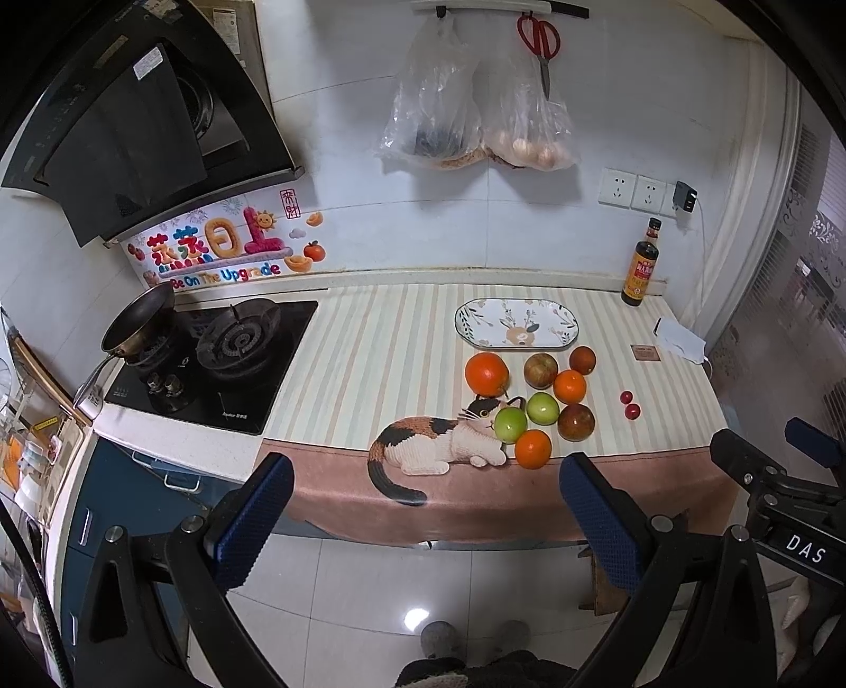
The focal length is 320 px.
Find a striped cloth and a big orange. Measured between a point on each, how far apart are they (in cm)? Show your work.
Striped cloth: at (383, 354), depth ≈ 67.5 cm
Big orange: at (486, 371), depth ≈ 55.4 cm
Gap in the image plane ≈ 19.5 cm
Depth gap = 67.5 − 55.4 = 12.1 cm
Total distance = √(gap in the image plane² + depth gap²) = √(19.5² + 12.1²) = 22.9 cm
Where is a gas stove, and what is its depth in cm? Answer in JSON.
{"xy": [215, 369], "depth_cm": 63.9}
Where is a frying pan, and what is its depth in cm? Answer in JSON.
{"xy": [157, 302], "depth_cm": 69.3}
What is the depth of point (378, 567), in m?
1.026
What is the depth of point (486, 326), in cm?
70.0
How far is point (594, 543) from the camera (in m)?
0.082
